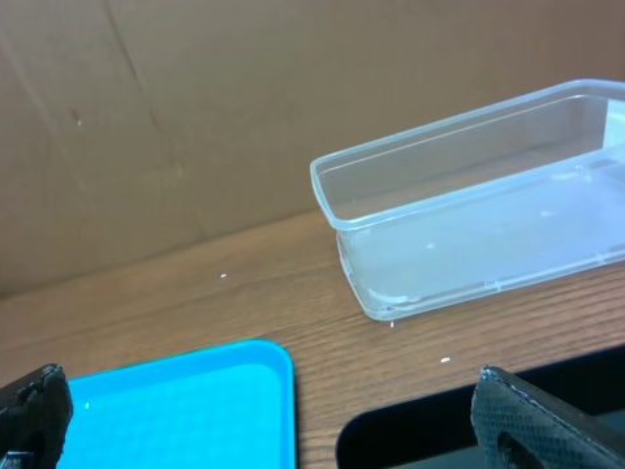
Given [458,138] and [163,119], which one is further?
[163,119]

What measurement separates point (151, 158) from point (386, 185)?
32.7cm

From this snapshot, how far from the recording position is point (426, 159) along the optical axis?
19.75 inches

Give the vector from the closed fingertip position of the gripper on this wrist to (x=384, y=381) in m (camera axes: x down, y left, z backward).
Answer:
(0.077, -0.064, -0.233)

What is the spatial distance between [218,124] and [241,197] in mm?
112

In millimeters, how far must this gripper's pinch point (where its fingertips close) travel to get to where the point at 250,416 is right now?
256

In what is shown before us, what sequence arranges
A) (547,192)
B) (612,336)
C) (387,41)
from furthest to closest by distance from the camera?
(387,41) > (547,192) > (612,336)

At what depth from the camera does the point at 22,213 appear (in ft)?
1.967

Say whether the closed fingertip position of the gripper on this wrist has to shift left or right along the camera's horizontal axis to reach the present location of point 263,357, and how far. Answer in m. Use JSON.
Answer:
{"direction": "left", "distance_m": 0.034}

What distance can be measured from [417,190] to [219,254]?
28.1 cm

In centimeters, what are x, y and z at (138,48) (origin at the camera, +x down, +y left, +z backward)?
(-23.6, 22.1, -51.4)

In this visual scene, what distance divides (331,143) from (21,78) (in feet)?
1.388

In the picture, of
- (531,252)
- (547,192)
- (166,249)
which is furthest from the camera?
(166,249)

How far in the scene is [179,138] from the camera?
0.572 meters

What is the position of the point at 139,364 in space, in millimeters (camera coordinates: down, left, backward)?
(124, 166, -390)

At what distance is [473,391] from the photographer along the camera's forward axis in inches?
9.96

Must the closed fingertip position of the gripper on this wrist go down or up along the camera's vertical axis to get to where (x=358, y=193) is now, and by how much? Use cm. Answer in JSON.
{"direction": "up", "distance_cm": 8.3}

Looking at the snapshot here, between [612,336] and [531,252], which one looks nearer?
[612,336]

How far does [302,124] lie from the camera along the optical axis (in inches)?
22.88

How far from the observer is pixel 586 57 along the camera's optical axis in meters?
0.580

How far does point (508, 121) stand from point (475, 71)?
0.395 feet

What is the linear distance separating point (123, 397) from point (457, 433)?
0.288 metres

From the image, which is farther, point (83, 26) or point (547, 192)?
point (83, 26)

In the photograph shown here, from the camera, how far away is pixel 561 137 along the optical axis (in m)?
0.505

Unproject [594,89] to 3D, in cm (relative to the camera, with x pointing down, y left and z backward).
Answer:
(-15.0, -28.9, -46.4)

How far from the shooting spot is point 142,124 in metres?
0.558

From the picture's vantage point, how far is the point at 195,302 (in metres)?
0.496
